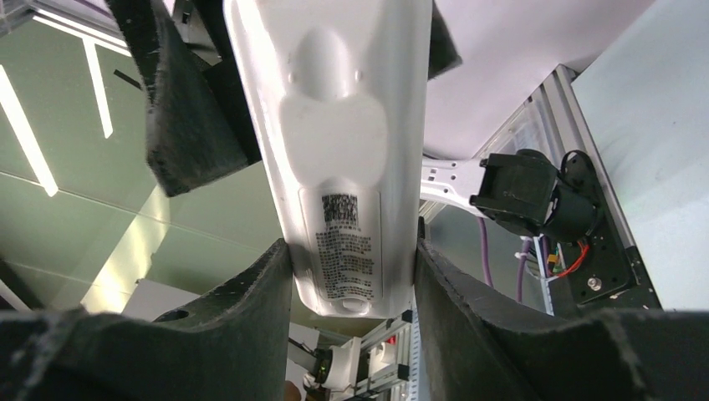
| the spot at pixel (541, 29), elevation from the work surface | 7 cm. |
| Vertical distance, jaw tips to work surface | 32 cm. |
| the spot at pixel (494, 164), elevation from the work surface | 15 cm. |
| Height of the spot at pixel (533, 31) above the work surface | 8 cm. |
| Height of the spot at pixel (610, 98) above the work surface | 0 cm. |
